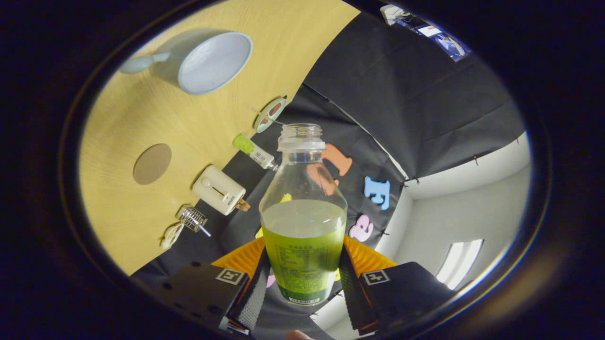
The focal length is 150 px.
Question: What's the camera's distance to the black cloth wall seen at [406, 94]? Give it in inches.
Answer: Looks like 27.9 in.

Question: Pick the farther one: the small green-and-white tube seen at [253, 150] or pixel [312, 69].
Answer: Pixel [312, 69] is further away.

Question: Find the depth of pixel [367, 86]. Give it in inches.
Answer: Depth: 31.3 in.

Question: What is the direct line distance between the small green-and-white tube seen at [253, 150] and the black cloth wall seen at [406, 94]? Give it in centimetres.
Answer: approx 101.2 cm

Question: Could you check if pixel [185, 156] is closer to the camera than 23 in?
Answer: yes

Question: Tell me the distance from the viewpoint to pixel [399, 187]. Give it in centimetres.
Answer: Around 133.5 cm.

